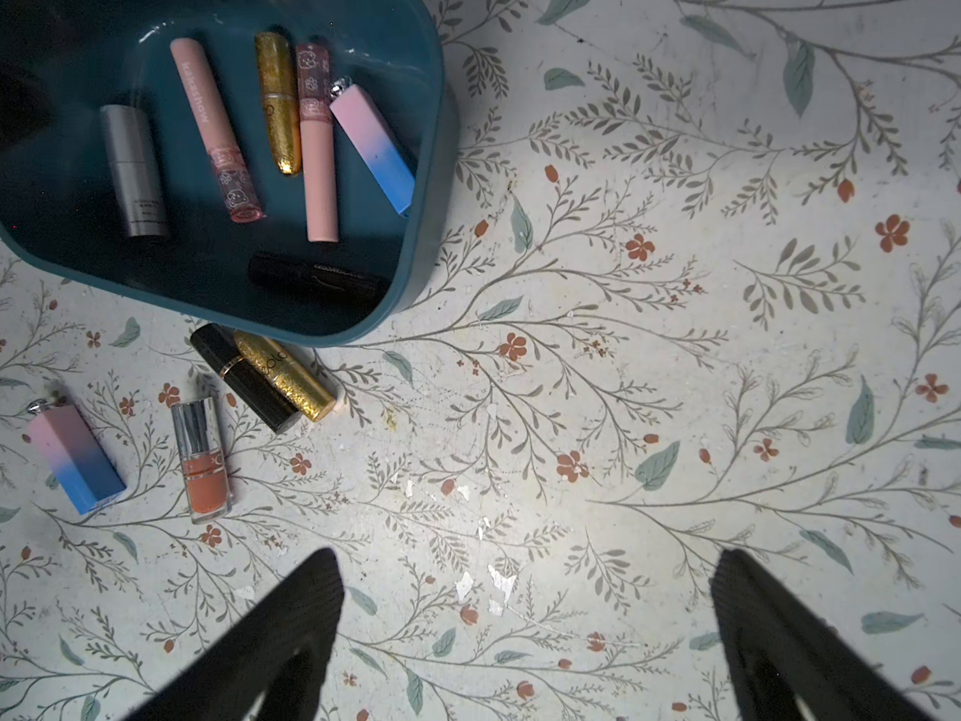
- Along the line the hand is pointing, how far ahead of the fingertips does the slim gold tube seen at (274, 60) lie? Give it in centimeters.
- 21 cm.
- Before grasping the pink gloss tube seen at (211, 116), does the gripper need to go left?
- Yes.
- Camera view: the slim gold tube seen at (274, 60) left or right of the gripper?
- Left.
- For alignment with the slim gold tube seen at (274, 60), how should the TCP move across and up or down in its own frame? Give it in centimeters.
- 15 cm to the left, then 11 cm up.
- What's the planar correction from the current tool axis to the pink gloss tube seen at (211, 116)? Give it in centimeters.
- 19 cm to the left, then 8 cm up.
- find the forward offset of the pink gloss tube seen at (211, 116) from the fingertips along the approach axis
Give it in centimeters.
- 21 cm.
